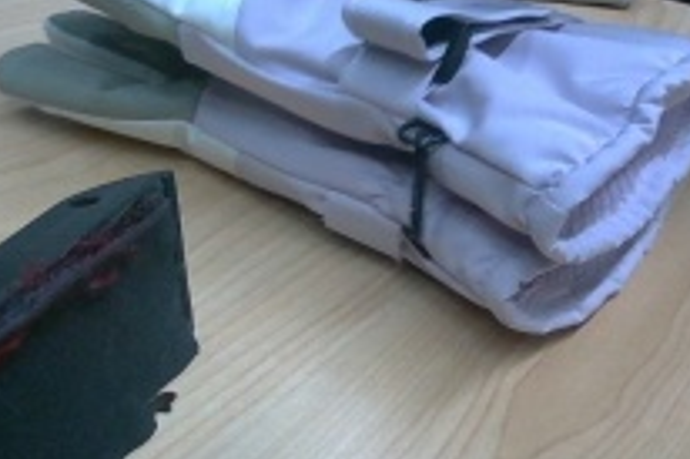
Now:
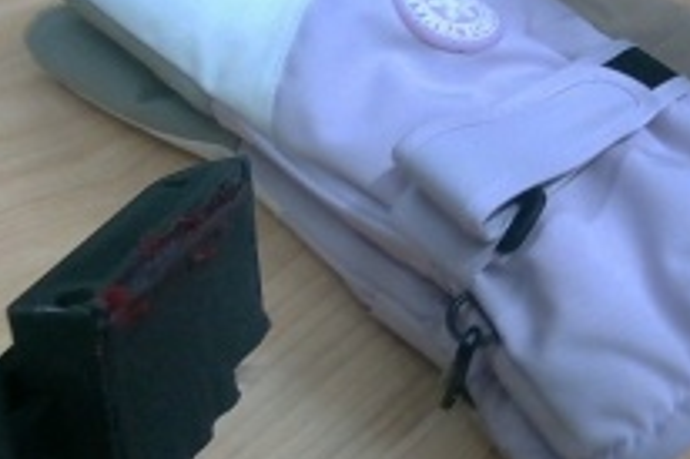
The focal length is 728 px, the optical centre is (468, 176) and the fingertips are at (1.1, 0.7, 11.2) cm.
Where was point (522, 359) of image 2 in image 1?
[466, 141]
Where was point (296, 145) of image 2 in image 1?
[256, 45]
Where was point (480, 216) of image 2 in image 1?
[415, 30]
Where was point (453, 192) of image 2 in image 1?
[393, 19]
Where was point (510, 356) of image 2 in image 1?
[456, 145]
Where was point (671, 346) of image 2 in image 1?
[588, 117]
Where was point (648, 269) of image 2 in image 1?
[560, 85]
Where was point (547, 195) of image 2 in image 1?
[470, 41]
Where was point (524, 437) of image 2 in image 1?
[477, 244]
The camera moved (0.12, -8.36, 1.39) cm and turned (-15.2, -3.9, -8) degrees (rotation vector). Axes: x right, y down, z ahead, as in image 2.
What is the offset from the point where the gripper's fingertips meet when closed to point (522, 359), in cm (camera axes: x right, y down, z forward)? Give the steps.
Match in image 1: (466, 141)
Lens distortion: small
With the camera's turn undone = (466, 141) rotated by (15.2, 3.9, 8) degrees = (536, -56)
Disparity in y = -56 - 359 = -415 px
Pixels from centre = -56 - 176 = -232 px
Depth = (focal length * move down - pixels from centre * move ahead) / disparity = (728 * (-8.36) - (-232) * 1.39) / (-415) = (-6086.08 - (-322.48)) / (-415) = -5763.6 / (-415) = 13.9 cm
Right of the camera = (x - centre x) * depth / focal length = (522 - 468) * 13.9 / 728 = 1.0 cm
Down from the camera = (y - centre y) * depth / focal length = (359 - 176) * 13.9 / 728 = 3.5 cm
From the fingertips = (right, down, depth) - fingertips = (1.0, 3.5, 13.9) - (1.1, 0.7, 11.2) = (-0.1, 2.8, 2.7) cm
Between the fingers? no
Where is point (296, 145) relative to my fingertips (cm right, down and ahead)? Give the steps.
Match in image 1: (256, 45)
Lens distortion: small
With the camera's turn undone = (256, 45) rotated by (15.2, 3.9, 8) degrees = (328, -193)
Disparity in y = -193 - 145 = -338 px
Pixels from centre = -193 - 176 = -369 px
Depth = (focal length * move down - pixels from centre * move ahead) / disparity = (728 * (-8.36) - (-369) * 1.39) / (-338) = (-6086.08 - (-512.91)) / (-338) = -5573.17 / (-338) = 16.5 cm
Right of the camera = (x - centre x) * depth / focal length = (296 - 468) * 16.5 / 728 = -3.9 cm
Down from the camera = (y - centre y) * depth / focal length = (145 - 176) * 16.5 / 728 = -0.7 cm
From the fingertips = (right, down, depth) - fingertips = (-3.9, -0.7, 16.5) - (1.1, 0.7, 11.2) = (-5.0, -1.4, 5.3) cm
Between the fingers? no
